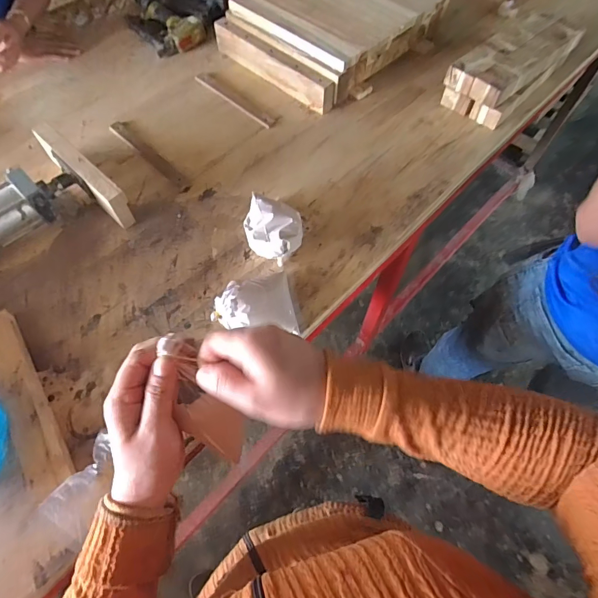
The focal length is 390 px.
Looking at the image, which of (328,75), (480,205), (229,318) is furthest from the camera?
(480,205)

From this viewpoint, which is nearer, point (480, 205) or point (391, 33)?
point (391, 33)

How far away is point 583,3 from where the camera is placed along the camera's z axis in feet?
3.539

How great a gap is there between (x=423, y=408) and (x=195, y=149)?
0.724m

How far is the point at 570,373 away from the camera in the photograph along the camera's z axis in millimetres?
741

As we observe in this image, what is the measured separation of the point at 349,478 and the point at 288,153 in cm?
103.3

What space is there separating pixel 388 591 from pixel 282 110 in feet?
2.926

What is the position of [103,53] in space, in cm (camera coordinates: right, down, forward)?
(-47.8, -60.1, 96.9)

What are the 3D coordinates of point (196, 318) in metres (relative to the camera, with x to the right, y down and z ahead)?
(-0.167, 0.032, 0.641)

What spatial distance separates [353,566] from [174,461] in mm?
149

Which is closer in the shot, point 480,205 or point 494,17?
point 494,17

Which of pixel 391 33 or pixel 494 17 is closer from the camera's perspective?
pixel 391 33

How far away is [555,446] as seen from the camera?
27.5 cm

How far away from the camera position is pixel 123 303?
655 mm

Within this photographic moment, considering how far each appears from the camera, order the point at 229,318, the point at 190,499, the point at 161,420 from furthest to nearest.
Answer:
the point at 190,499 > the point at 229,318 > the point at 161,420

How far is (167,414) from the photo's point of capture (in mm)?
300

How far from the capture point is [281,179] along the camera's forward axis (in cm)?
78.5

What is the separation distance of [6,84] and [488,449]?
1.176m

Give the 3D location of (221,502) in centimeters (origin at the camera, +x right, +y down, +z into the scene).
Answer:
(-24.5, 64.6, 123.7)

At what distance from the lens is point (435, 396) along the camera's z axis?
285 mm

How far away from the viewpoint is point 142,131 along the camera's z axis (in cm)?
84.0

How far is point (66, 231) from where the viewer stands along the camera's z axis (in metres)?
0.728

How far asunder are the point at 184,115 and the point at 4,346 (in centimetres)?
57.4
